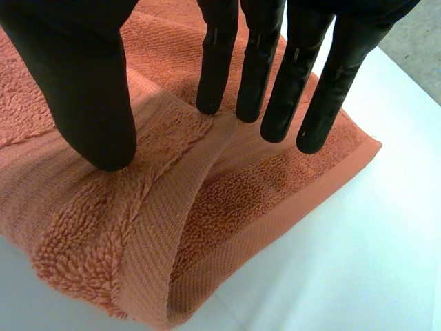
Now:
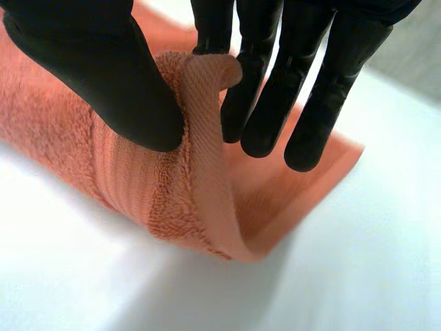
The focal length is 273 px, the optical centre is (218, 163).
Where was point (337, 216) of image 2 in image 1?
[329, 252]
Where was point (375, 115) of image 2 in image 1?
[398, 120]
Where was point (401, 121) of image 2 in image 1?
[424, 135]
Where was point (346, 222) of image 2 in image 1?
[339, 263]
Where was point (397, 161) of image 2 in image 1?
[414, 186]
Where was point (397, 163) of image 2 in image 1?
[414, 188]
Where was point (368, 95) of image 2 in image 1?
[394, 94]
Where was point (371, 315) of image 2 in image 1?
out of view
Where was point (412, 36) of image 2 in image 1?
out of view
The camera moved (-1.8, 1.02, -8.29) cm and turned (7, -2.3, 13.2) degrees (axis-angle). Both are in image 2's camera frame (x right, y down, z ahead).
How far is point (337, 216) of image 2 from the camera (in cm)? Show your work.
In image 1: (329, 252)
Lens distortion: small
Without the rotation = (329, 252) rotated by (-7, 2.3, -13.2) degrees = (370, 261)
Shift in y = 261 - 216 = 45 px
Pixels from centre = 261 - 163 = 98 px
Depth = (focal length * move down - pixels from centre * move ahead) / shift = (273 * 1.02 - 98 * (-8.29)) / 45 = (278.46 - (-812.42)) / 45 = 1090.88 / 45 = 24.2 cm
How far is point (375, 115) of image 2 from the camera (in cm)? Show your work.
In image 1: (398, 120)
Lens distortion: small
Without the rotation = (398, 120) rotated by (-7, 2.3, -13.2) degrees = (399, 111)
Shift in x = 399 - 375 = 24 px
Pixels from centre = 399 - 218 = 181 px
Depth = (focal length * move right - pixels from centre * move ahead) / shift = (273 * (-1.8) - 181 * (-8.29)) / 24 = (-491.4 - (-1500.49)) / 24 = 1009.09 / 24 = 42.0 cm
